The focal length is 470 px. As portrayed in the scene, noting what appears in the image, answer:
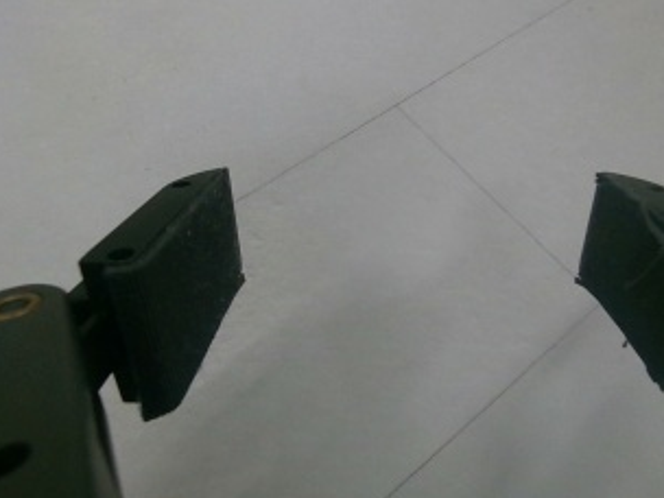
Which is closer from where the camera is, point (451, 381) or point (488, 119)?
point (451, 381)

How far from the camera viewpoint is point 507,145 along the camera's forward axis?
0.147m

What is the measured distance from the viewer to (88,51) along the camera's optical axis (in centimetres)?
17.5

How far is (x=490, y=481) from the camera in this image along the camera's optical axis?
103 mm

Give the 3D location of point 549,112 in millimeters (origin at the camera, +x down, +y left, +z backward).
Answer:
(-46, -73, -152)

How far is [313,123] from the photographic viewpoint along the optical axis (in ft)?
0.508

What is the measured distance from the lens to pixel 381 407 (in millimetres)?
113

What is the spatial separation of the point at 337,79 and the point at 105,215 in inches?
3.36

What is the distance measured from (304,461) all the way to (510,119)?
4.75 inches

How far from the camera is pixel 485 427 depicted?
109mm

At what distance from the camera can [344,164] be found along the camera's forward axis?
0.147m

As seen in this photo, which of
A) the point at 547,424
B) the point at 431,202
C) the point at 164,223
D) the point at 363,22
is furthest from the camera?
the point at 363,22

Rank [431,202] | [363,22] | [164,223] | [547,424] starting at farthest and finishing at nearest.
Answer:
1. [363,22]
2. [431,202]
3. [547,424]
4. [164,223]

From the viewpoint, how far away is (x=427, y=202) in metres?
0.139

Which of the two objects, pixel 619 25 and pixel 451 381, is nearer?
pixel 451 381

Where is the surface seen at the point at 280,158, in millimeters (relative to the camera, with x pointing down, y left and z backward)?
(-28, 16, -149)

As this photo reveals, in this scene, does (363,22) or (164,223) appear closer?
(164,223)

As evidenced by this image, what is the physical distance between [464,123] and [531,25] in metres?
0.059

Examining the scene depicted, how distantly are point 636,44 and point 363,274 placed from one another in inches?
5.50

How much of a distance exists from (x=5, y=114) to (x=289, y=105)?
9.2 centimetres

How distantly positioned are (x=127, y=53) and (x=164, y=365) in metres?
0.140

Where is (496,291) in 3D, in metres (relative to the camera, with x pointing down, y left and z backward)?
(0.012, -0.045, -0.124)

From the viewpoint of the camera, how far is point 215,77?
16.7cm
